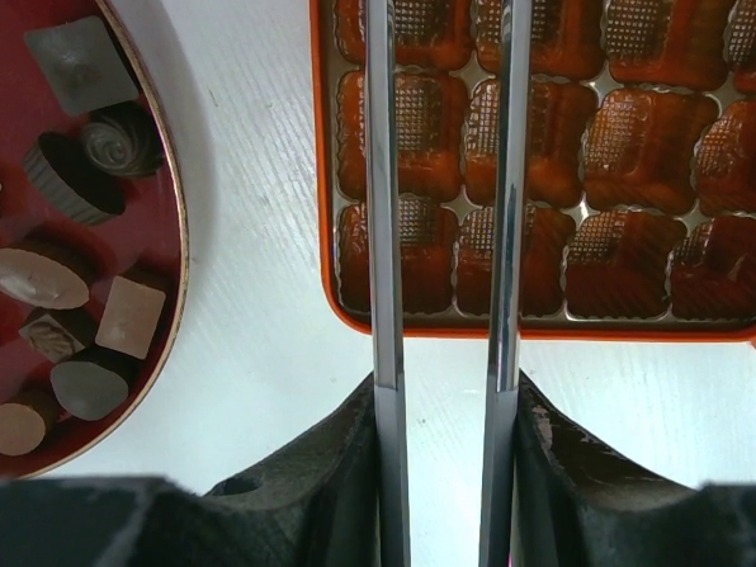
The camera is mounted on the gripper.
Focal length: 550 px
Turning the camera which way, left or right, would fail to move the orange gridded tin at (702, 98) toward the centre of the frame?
left
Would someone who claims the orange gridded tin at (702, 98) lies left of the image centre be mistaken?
yes
